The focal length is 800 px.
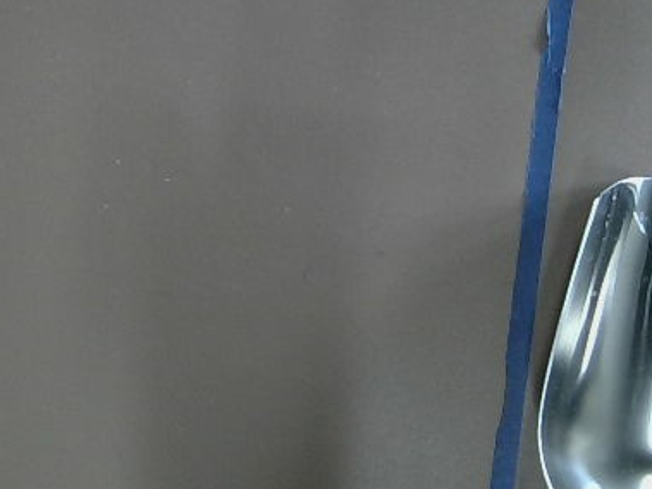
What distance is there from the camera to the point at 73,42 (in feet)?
1.129

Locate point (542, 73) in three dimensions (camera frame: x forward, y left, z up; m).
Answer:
(0.326, -0.090, 0.071)

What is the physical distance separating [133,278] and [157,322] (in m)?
0.022

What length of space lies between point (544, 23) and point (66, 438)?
0.893 feet

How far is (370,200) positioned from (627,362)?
12.1 cm

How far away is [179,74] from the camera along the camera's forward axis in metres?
0.341

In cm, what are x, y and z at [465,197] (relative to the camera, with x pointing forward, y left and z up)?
(33.3, -5.8, 2.0)

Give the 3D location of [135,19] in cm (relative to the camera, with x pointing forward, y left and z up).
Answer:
(34.1, 8.3, 9.8)

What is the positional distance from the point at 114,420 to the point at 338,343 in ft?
0.342

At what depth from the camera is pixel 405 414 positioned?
0.342 meters

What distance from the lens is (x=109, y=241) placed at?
349 millimetres

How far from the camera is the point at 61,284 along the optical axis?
1.155ft

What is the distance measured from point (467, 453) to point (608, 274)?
0.312ft

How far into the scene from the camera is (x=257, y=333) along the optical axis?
0.345 meters

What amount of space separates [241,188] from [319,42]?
0.232 feet

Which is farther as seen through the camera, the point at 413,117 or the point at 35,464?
the point at 35,464

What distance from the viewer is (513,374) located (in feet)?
1.103

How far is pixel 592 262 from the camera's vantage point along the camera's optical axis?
1.057 feet

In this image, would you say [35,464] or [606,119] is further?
[35,464]

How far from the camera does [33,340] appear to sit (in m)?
0.355

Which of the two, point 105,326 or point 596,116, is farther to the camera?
point 105,326
